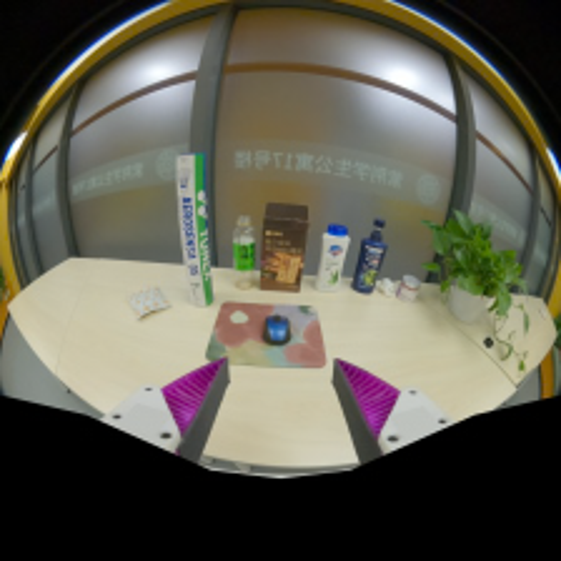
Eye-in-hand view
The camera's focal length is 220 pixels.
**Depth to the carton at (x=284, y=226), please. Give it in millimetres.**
545

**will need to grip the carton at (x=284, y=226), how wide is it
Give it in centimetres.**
10.6

